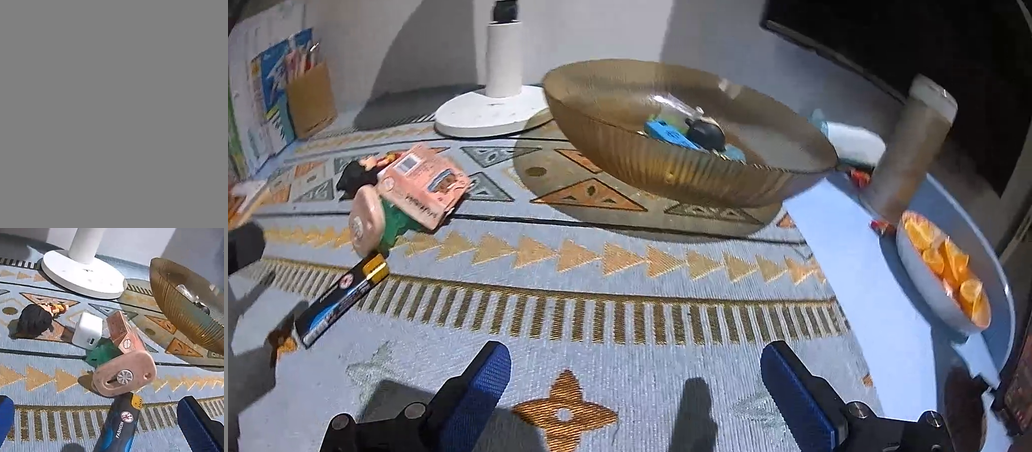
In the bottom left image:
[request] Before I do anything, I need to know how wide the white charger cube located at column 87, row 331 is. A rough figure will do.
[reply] Close to 3 cm.
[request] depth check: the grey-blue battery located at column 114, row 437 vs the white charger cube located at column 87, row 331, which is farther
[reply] The white charger cube is farther.
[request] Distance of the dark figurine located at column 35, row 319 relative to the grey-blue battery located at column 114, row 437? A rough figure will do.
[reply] 13 cm or so.
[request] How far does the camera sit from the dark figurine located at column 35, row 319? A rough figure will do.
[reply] That's 21 cm.
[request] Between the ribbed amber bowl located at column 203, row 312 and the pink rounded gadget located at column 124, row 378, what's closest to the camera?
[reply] the pink rounded gadget
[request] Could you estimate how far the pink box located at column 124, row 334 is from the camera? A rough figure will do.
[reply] Maybe 21 cm.
